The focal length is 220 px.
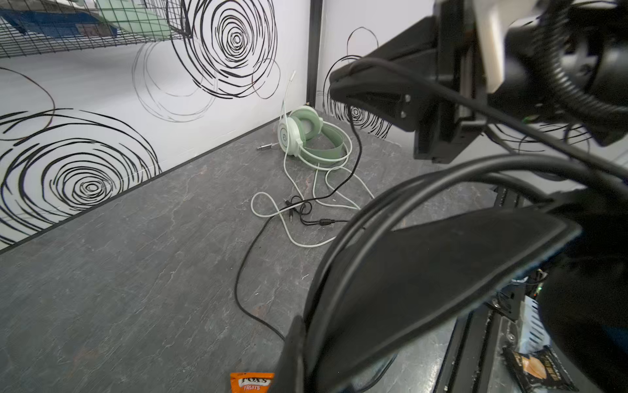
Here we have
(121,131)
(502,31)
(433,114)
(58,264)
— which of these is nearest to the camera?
(502,31)

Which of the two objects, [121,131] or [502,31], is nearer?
[502,31]

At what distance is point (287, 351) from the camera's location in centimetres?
7.5

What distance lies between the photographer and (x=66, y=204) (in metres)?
0.493

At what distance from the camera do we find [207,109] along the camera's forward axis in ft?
2.101

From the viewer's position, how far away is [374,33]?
2.212 ft

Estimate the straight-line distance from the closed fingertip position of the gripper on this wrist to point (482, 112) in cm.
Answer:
14.7

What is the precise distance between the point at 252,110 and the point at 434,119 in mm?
700

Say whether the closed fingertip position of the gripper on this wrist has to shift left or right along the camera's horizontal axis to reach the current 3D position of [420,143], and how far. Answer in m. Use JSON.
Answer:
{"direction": "right", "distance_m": 0.089}

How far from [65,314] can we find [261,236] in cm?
33.0

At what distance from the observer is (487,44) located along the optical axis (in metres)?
0.125

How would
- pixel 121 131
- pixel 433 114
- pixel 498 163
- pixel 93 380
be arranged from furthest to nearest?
1. pixel 121 131
2. pixel 93 380
3. pixel 433 114
4. pixel 498 163

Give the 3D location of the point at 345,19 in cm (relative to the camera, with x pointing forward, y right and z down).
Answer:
(71.1, 11.0, -54.6)

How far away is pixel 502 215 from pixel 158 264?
0.510 metres

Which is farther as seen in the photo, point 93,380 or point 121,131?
point 121,131

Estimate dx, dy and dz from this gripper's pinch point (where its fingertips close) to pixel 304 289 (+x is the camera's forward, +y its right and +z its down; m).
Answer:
(0.310, -0.012, 0.103)

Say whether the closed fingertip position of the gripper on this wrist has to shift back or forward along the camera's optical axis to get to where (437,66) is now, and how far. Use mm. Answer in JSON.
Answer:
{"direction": "forward", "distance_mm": 43}

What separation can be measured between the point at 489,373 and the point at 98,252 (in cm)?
70.9

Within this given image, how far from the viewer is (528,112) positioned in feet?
0.466

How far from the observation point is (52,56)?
1.280 feet

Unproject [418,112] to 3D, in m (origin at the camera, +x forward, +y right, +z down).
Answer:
(0.168, 0.082, -0.063)

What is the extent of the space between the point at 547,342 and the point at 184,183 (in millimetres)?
780

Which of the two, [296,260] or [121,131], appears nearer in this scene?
[296,260]

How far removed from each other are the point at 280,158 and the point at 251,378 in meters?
0.498

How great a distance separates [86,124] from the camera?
0.464m

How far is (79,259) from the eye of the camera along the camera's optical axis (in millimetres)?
417

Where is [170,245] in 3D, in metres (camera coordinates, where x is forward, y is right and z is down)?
(0.447, -0.288, 0.087)
